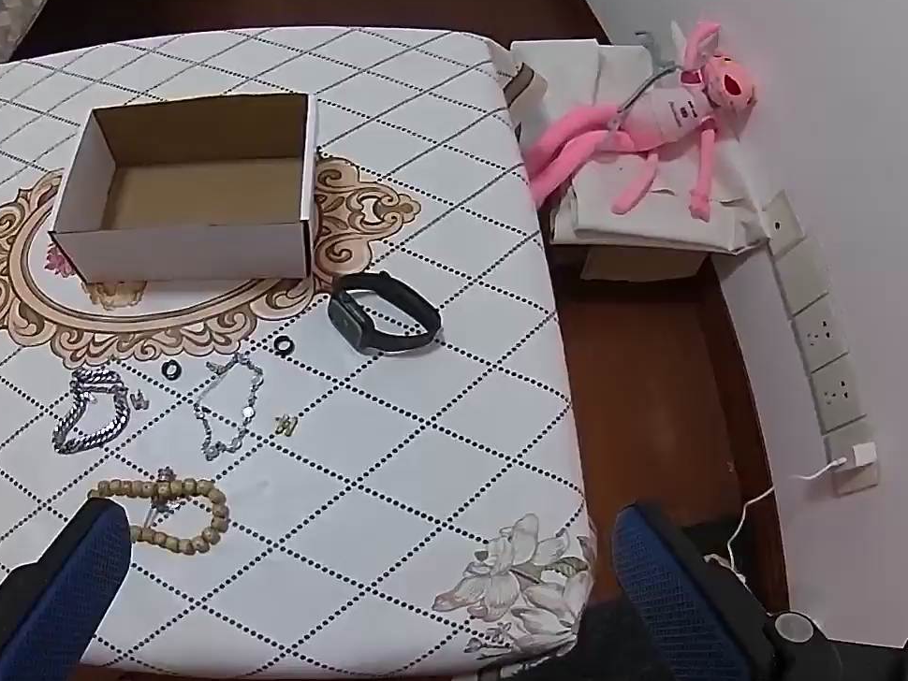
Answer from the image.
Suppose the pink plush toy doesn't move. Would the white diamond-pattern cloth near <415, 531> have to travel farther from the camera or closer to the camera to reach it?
farther
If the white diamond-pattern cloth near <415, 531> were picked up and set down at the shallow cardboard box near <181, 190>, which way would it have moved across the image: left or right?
left
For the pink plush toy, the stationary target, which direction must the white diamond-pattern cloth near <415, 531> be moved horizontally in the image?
right
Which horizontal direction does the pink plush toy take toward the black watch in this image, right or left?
left
